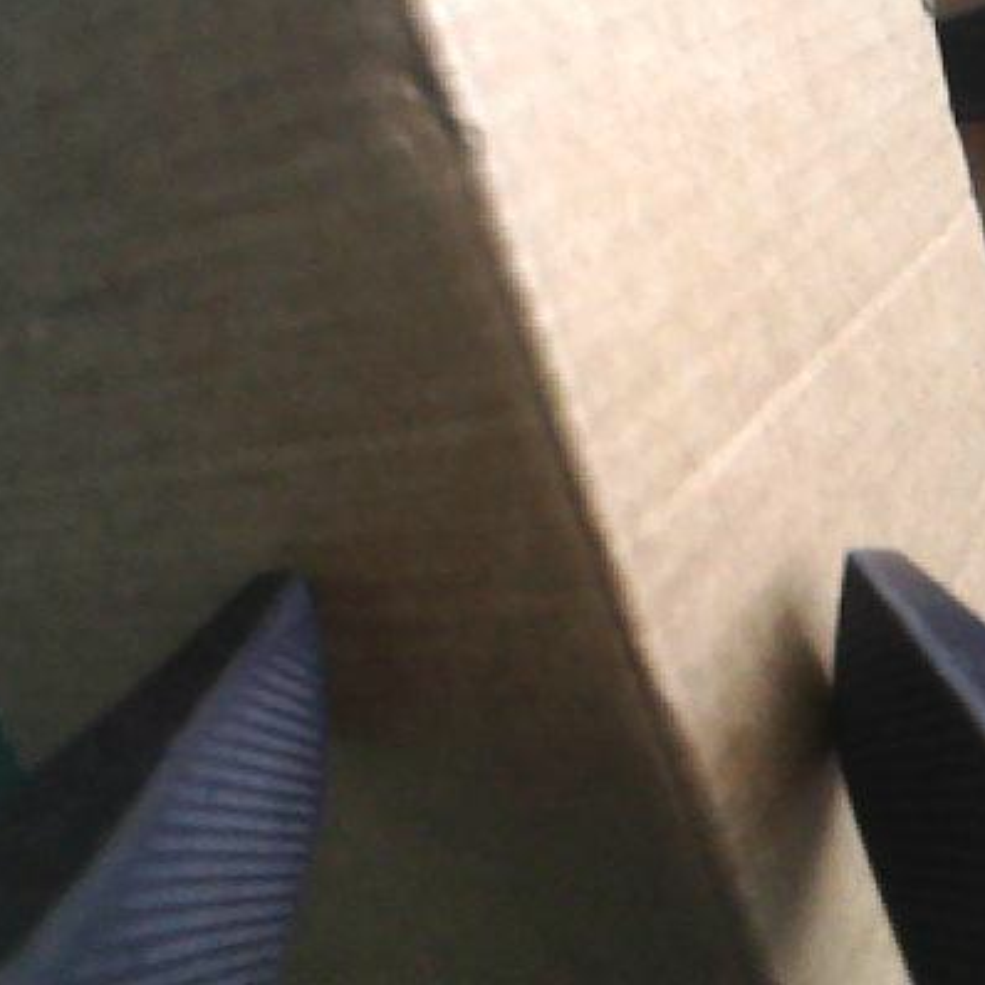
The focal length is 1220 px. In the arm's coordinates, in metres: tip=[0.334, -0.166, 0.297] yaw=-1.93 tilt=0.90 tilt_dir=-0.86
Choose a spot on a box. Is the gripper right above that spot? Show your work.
Box: pixel (649, 169)
Where the gripper would land: (579, 650)
Gap right in the picture: about -0.005 m (as if seen from straight overhead; perspective puts the point's pixel right of the landing spot)
Gap up in the picture: about 0.042 m
Picture right, in the arm's axes = (cos(yaw), sin(yaw)) = (cos(-1.93), sin(-1.93)) = (-0.352, -0.936)
Picture up, in the arm's axes = (-sin(yaw), cos(yaw)) = (0.936, -0.352)
Move = gap right * picture right + gap up * picture up = -0.005 * (-0.352, -0.936) + 0.042 * (0.936, -0.352) = (0.041, -0.010) m
New position = tip + move = (0.334, -0.166) + (0.041, -0.010) = (0.375, -0.176) m
Length of the move = sqrt(0.041^2 + (-0.010)^2) = 0.042 m
Lined up (within 0.02 m)? 0.042 >= 0.02, so no
